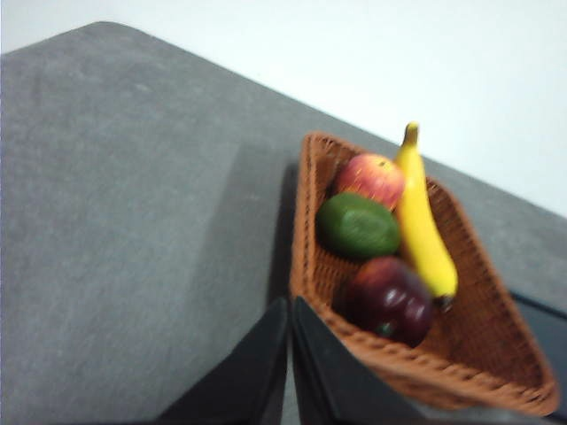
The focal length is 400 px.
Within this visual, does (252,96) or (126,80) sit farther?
(252,96)

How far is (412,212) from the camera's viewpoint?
0.420 meters

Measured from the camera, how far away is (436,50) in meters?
0.669

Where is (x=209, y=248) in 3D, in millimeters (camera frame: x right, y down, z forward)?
(-66, 29, 328)

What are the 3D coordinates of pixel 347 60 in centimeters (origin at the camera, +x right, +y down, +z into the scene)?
(9.7, -25.9, 68.4)

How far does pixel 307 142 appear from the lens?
1.401ft

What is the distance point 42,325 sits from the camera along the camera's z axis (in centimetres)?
22.6

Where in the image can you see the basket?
(461, 367)

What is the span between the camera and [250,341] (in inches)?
3.70

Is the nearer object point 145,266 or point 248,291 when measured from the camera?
point 145,266

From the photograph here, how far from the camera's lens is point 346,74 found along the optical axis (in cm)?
69.8

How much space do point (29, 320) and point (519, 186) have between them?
0.841 meters

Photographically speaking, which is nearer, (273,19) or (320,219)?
(320,219)

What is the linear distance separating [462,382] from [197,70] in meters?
0.577

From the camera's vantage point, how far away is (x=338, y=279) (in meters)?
0.353

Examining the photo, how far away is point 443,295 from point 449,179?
43.1 centimetres

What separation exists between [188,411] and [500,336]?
0.313m

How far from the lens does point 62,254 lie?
0.267 m
